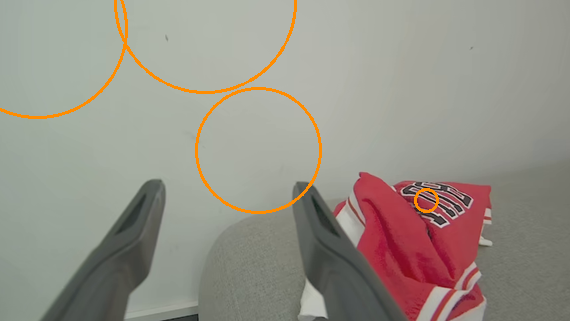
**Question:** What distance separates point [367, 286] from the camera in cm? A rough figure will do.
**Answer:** That's 7 centimetres.

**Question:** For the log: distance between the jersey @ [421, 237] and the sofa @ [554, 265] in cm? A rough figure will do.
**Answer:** approx 14 centimetres

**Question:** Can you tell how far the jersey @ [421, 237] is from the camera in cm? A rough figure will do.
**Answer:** About 27 centimetres from the camera.

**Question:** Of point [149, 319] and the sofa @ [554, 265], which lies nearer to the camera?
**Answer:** It's the sofa @ [554, 265].

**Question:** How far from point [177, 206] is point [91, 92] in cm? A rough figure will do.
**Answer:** It comes to 25 centimetres.

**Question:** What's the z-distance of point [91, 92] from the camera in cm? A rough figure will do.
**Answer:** I'd estimate 47 centimetres.

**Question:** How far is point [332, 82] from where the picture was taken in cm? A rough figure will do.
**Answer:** 60 centimetres or so.

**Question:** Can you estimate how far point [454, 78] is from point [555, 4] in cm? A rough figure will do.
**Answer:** The distance is about 24 centimetres.

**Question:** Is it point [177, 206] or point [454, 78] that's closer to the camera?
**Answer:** The closer one is point [177, 206].

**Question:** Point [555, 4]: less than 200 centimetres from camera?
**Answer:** yes

